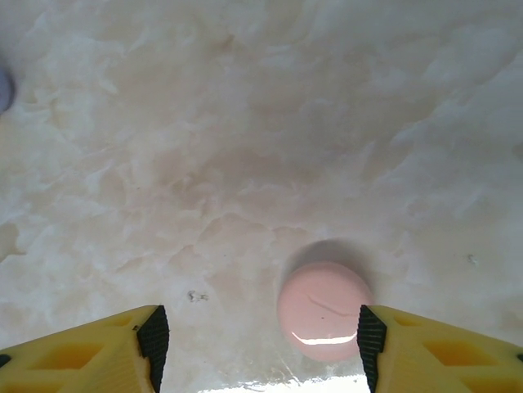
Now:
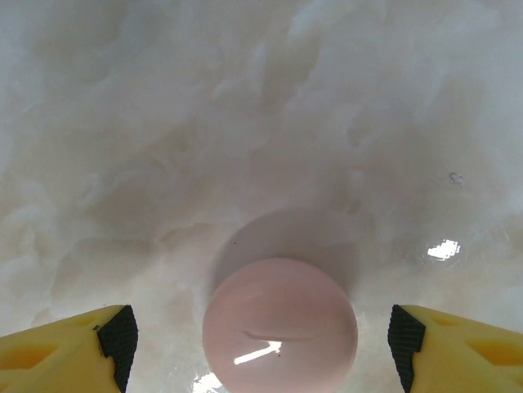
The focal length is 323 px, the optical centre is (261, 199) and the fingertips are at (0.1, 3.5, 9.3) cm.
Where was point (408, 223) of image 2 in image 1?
[429, 276]
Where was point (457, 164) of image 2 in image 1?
[475, 251]
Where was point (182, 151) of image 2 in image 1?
[307, 184]
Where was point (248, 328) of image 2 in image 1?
[310, 296]
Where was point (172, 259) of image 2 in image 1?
[275, 244]
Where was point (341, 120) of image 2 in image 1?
[407, 199]
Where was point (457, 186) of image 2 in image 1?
[471, 265]
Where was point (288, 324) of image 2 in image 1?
[334, 300]
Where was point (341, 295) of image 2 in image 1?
[371, 297]
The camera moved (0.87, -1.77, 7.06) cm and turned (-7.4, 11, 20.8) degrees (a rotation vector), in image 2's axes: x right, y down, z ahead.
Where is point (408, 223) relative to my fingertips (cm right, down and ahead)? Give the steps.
In image 1: (429, 276)
Lens distortion: small
Without the rotation = (429, 276) rotated by (7.4, -11, -20.8) degrees = (364, 182)
Disparity in x = 364 - 408 = -44 px
Pixels from centre = 364 - 261 = 103 px
Depth = (focal length * move right - pixels from centre * move ahead) / disparity = (323 * 0.87 - 103 * 7.06) / (-44) = (281.01 - 727.18) / (-44) = -446.17 / (-44) = 10.1 cm
Right of the camera = (x - centre x) * depth / focal length = (408 - 261) * 10.1 / 323 = 4.6 cm
Down from the camera = (y - centre y) * depth / focal length = (223 - 199) * 10.1 / 323 = 0.8 cm
Offset = (right, down, depth) - fingertips = (4.6, 0.8, 10.1) - (0.1, 3.5, 9.3) = (4.5, -2.7, 0.8) cm
Between the fingers? no
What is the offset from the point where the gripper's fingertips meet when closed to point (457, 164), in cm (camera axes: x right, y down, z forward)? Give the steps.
In image 1: (475, 251)
Lens distortion: small
Without the rotation = (475, 251) rotated by (7.4, -11, -20.8) degrees = (393, 146)
Disparity in x = 393 - 457 = -64 px
Pixels from centre = 393 - 261 = 132 px
Depth = (focal length * move right - pixels from centre * move ahead) / disparity = (323 * 0.87 - 132 * 7.06) / (-64) = (281.01 - 931.92) / (-64) = -650.91 / (-64) = 10.2 cm
Right of the camera = (x - centre x) * depth / focal length = (457 - 261) * 10.2 / 323 = 6.2 cm
Down from the camera = (y - centre y) * depth / focal length = (164 - 199) * 10.2 / 323 = -1.1 cm
Offset = (right, down, depth) - fingertips = (6.2, -1.1, 10.2) - (0.1, 3.5, 9.3) = (6.1, -4.6, 0.9) cm
Between the fingers? no
